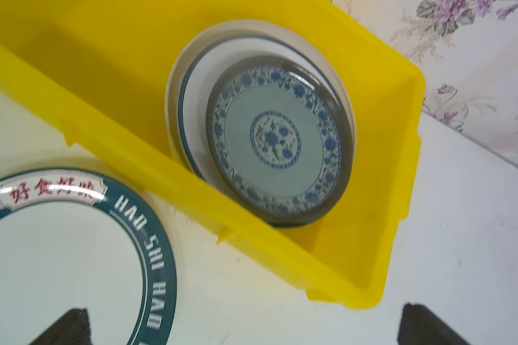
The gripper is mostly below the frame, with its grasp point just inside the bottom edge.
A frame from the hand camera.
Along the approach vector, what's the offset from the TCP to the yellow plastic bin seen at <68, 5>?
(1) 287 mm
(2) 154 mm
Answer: 1
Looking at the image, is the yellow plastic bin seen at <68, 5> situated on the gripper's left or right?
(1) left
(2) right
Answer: 1
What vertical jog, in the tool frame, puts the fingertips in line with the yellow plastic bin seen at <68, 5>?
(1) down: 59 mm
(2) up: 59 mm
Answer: 2
